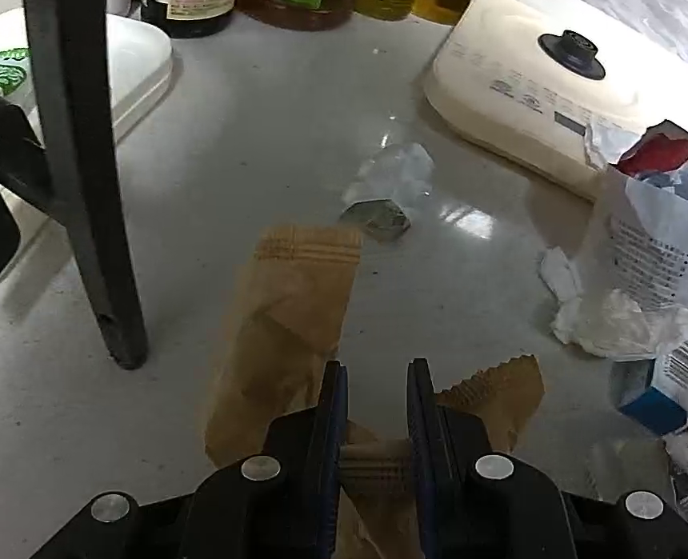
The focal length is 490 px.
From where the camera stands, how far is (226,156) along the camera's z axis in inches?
8.11

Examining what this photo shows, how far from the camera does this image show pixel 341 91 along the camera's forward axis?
25.5cm

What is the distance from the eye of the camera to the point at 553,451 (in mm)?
157

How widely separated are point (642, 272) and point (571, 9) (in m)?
0.315

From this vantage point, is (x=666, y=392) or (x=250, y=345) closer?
(x=250, y=345)

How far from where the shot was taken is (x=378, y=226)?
194mm

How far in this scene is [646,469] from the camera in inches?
6.25

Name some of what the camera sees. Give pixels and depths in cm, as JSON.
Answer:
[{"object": "brown paper wrapper", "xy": [286, 332], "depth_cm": 11.4}]

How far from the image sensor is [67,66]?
0.059 meters

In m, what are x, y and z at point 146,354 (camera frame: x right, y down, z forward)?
(-0.061, 0.024, 0.144)

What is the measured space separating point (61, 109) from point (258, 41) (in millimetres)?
236

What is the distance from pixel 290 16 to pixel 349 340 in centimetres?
22.0

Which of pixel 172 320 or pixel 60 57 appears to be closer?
pixel 60 57

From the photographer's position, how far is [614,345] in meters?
0.166

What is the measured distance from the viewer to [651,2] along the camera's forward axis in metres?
0.321

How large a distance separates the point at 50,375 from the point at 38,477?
0.110 feet

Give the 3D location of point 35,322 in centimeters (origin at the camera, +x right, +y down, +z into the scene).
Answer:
(-10.4, 1.6, 14.2)
